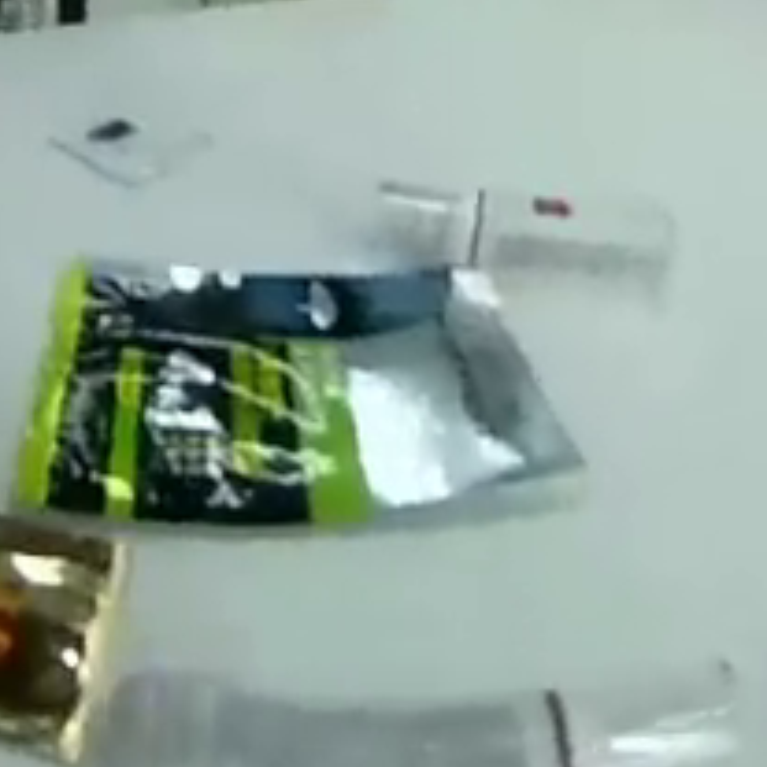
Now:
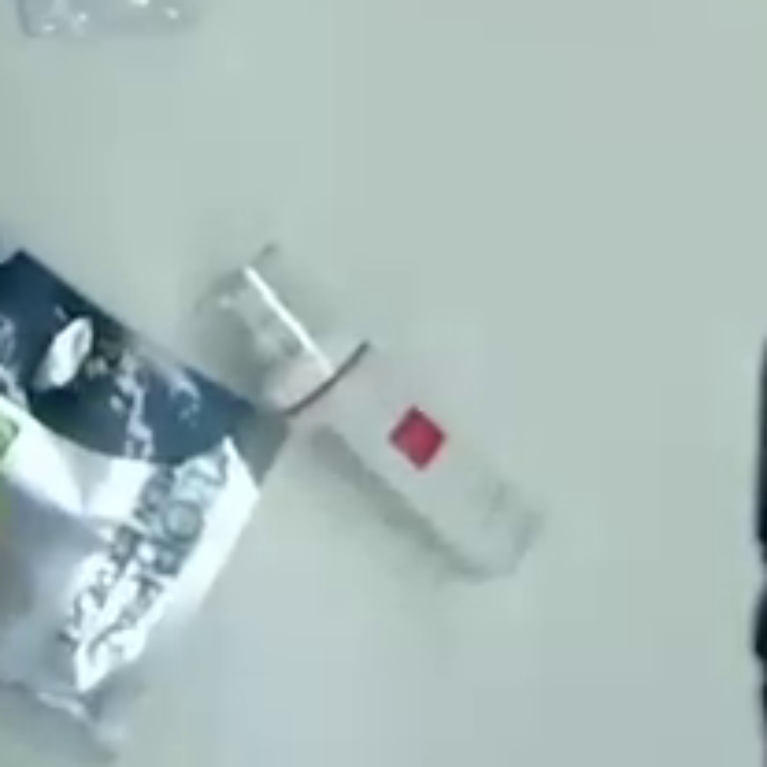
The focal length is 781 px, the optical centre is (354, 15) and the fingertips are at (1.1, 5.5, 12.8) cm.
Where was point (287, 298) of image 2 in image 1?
[418, 196]
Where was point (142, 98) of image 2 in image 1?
[233, 178]
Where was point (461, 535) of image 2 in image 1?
[632, 239]
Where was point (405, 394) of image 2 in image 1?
[525, 194]
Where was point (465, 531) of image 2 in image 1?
[632, 236]
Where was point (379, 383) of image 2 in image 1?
[506, 198]
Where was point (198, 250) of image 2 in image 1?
[340, 221]
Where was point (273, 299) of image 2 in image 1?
[411, 201]
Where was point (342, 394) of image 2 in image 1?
[490, 214]
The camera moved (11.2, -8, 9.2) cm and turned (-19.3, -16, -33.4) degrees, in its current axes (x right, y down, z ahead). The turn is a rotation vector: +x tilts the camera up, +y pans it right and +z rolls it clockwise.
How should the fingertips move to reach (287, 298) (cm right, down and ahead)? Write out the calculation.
Match in image 1: (418, 196)
Lens distortion: small
Without the rotation = (418, 196) rotated by (19.3, 16, 33.4) degrees = (593, 14)
Disparity in x = 593 − 287 = 306 px
Pixels from centre = 593 − 354 = 239 px
Depth = (focal length × move right − pixels from centre × move ahead) / disparity = (781 × 11.2 − 239 × 9.2) / 306 = (8747.2 − 2198.8) / 306 = 6548.4 / 306 = 21.4 cm
Right of the camera ≈ -1.9 cm
Down from the camera ≈ 8.2 cm
From the fingertips = (right, down, depth) − fingertips = (-1.9, 8.2, 21.4) − (1.1, 5.5, 12.8) = (-3.0, 2.7, 8.6) cm
Would closing now pinch that exact spot? no
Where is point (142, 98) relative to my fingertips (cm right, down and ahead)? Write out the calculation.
Match in image 1: (233, 178)
Lens distortion: small
Without the rotation = (233, 178) rotated by (19.3, 16, 33.4) degrees = (449, -105)
Disparity in x = 449 − 142 = 307 px
Pixels from centre = 449 − 354 = 95 px
Depth = (focal length × move right − pixels from centre × move ahead) / disparity = (781 × 11.2 − 95 × 9.2) / 307 = (8747.2 − 874) / 307 = 7873.2 / 307 = 25.6 cm
Right of the camera ≈ -7.2 cm
Down from the camera ≈ 2.8 cm
From the fingertips = (right, down, depth) − fingertips = (-7.2, 2.8, 25.6) − (1.1, 5.5, 12.8) = (-8.3, -2.7, 12.8) cm
Would closing now pinch that exact spot? no
